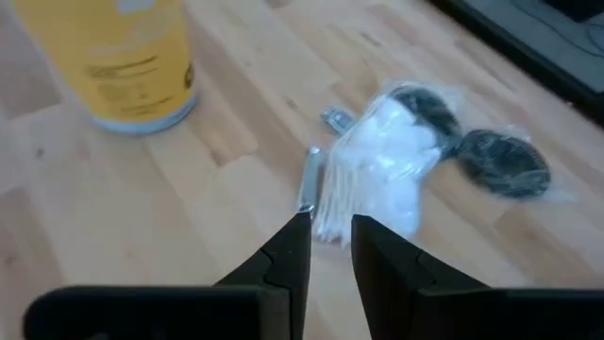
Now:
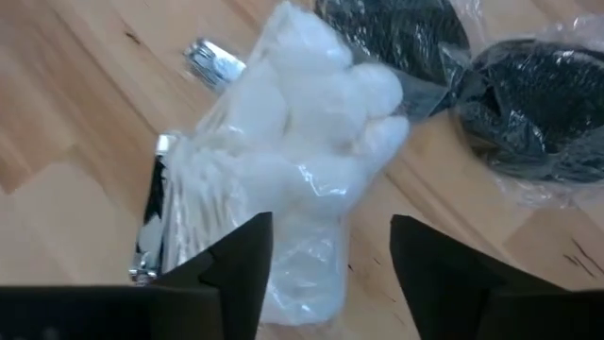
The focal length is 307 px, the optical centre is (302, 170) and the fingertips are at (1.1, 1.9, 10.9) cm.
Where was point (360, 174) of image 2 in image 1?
[422, 166]
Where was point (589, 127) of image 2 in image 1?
[522, 170]
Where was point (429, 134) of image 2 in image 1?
[447, 167]
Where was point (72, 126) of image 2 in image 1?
[257, 139]
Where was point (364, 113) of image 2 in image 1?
[420, 145]
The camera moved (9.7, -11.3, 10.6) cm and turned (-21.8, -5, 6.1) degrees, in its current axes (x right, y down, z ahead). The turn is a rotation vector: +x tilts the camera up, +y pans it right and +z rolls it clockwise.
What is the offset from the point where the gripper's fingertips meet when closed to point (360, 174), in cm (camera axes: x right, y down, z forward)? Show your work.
Same point in image 1: (422, 166)
Lens distortion: small
With the camera's turn undone = (422, 166) rotated by (21.8, 5, -6.1) degrees = (459, 23)
Shift in y = 23 − 174 = -151 px
Pixels from centre = 23 − 170 = -147 px
Depth = (focal length × move down − pixels from centre × move ahead) ÷ shift = (307 × (-11.3) − (-147) × 10.6) ÷ (-151) = (-3469.1 − (-1558.2)) ÷ (-151) = -1910.9 ÷ (-151) = 12.7 cm
Right of the camera = (x − centre x) × depth ÷ focal length = (360 − 302) × 12.7 ÷ 307 = 2.4 cm
Down from the camera = (y − centre y) × depth ÷ focal length = (174 − 170) × 12.7 ÷ 307 = 0.2 cm
Offset = (right, down, depth) − fingertips = (2.4, 0.2, 12.7) − (1.1, 1.9, 10.9) = (1.3, -1.7, 1.8) cm
Would closing now pinch that exact spot? no
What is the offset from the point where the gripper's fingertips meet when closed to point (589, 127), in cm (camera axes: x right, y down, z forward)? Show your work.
Same point in image 1: (522, 170)
Lens distortion: small
With the camera's turn undone = (522, 170) rotated by (21.8, 5, -6.1) degrees = (582, 12)
Shift in y = 12 − 127 = -115 px
Pixels from centre = 12 − 170 = -158 px
Depth = (focal length × move down − pixels from centre × move ahead) ÷ shift = (307 × (-11.3) − (-158) × 10.6) ÷ (-115) = (-3469.1 − (-1674.8)) ÷ (-115) = -1794.3 ÷ (-115) = 15.6 cm
Right of the camera ≈ 14.7 cm
Down from the camera ≈ -2.3 cm
Offset = (right, down, depth) − fingertips = (14.7, -2.3, 15.6) − (1.1, 1.9, 10.9) = (13.6, -4.2, 4.7) cm
Would closing now pinch that exact spot? no
